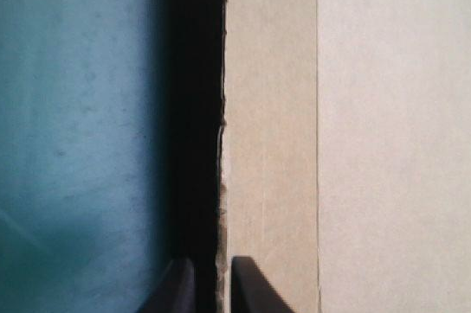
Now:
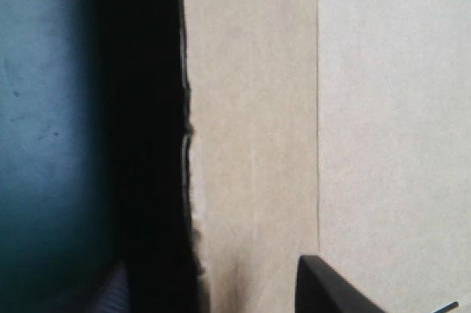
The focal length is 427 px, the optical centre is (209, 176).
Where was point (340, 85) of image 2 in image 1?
[337, 123]
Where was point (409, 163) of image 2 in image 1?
[397, 190]
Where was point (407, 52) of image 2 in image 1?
[392, 104]
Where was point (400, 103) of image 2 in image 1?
[387, 142]
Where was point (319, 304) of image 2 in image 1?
on the gripper
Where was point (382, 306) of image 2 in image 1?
[375, 306]
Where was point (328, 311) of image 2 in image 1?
on the gripper
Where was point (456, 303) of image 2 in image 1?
out of view
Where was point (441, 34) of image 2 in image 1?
[423, 93]
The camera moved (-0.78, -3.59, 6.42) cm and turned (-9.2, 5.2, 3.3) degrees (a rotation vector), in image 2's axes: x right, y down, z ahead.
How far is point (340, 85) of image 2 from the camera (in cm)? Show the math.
Same point in image 1: (337, 123)
Lens distortion: small
Corrected for the turn = (337, 123) rotated by (9.2, -5.2, -3.3) degrees = (294, 47)
Disparity in x = 294 − 340 = -46 px
Pixels from centre = 294 − 209 = 85 px
Depth = (focal length × move right − pixels from centre × move ahead) / disparity = (427 × (-0.78) − 85 × 6.42) / (-46) = (-333.06 − 545.7) / (-46) = -878.76 / (-46) = 19.1 cm
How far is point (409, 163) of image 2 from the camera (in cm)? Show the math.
Same point in image 1: (397, 190)
Lens distortion: small
Corrected for the turn = (397, 190) rotated by (9.2, -5.2, -3.3) degrees = (352, 112)
Disparity in x = 352 − 409 = -57 px
Pixels from centre = 352 − 209 = 143 px
Depth = (focal length × move right − pixels from centre × move ahead) / disparity = (427 × (-0.78) − 143 × 6.42) / (-57) = (-333.06 − 918.06) / (-57) = -1251.12 / (-57) = 21.9 cm
